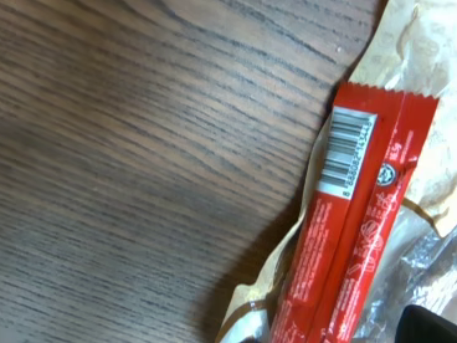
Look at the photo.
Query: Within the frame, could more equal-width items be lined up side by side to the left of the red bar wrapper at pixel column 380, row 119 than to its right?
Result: yes
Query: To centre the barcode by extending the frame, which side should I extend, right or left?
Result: right
